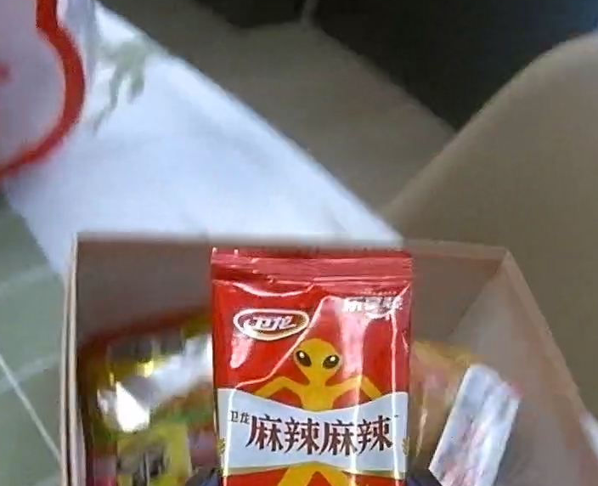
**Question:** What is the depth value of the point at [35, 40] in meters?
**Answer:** 0.29 meters

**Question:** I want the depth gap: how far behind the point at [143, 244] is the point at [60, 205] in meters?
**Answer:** 0.09 meters

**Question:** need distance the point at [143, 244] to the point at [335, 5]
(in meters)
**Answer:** 2.32 meters

